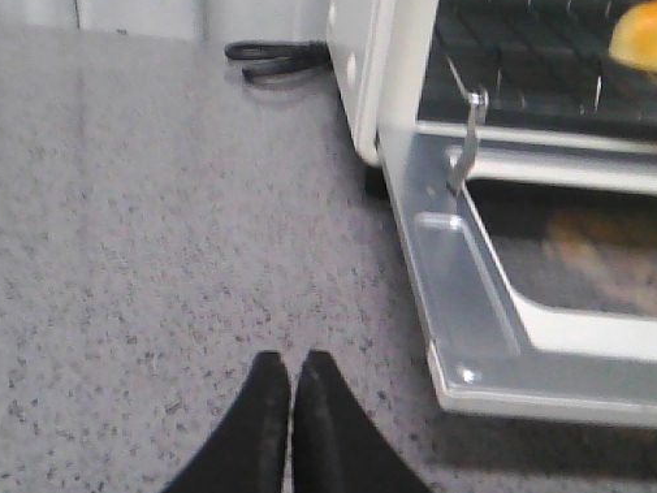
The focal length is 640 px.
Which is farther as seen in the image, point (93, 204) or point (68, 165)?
point (68, 165)

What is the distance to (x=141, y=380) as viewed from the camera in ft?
0.688

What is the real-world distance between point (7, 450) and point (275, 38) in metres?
0.454

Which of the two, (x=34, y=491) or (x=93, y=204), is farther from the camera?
(x=93, y=204)

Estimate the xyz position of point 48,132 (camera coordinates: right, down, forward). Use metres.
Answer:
(-0.163, -0.067, 0.365)

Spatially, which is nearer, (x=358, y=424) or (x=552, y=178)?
(x=358, y=424)

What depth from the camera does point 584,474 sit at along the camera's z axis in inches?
7.81

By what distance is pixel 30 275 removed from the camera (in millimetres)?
250

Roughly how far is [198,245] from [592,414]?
0.171 metres

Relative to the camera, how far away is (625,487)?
19.6 cm

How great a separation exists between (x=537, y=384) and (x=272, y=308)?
106mm

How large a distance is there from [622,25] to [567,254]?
106 millimetres

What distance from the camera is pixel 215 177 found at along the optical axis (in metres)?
0.338

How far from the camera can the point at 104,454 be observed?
7.27 inches

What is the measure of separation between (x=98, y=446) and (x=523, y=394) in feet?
0.392

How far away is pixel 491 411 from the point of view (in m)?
0.173

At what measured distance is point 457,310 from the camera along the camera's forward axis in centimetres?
19.9

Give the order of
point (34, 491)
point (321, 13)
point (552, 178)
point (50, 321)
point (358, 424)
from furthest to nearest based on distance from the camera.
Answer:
1. point (321, 13)
2. point (552, 178)
3. point (50, 321)
4. point (34, 491)
5. point (358, 424)

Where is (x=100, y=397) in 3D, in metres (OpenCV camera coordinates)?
(-0.072, 0.047, 0.202)

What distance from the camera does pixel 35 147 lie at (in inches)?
13.67

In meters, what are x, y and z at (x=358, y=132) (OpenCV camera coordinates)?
(0.014, -0.054, 0.301)

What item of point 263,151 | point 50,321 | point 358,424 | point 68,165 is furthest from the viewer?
point 263,151

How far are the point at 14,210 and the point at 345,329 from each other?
165 millimetres
